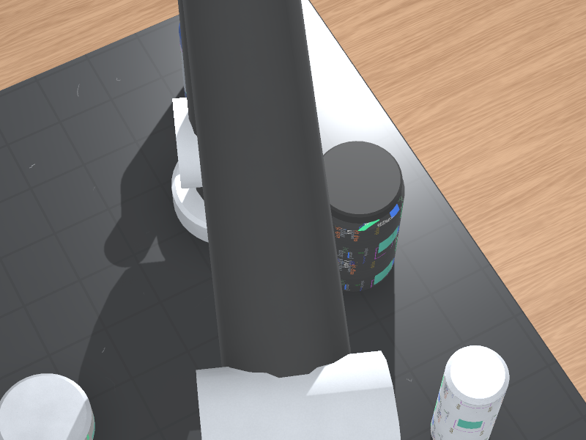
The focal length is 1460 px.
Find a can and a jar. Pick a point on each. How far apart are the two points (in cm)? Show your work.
Can: at (469, 394), depth ≈ 118.7 cm
Jar: at (364, 211), depth ≈ 125.5 cm
Gap across the image ≈ 17.1 cm
Depth gap = 125.5 - 118.7 = 6.8 cm
Straight-line distance = √(gap across the image² + depth gap²) = √(17.1² + 6.8²) = 18.4 cm
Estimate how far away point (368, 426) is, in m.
0.660
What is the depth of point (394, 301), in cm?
137.6
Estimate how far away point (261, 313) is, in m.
0.692
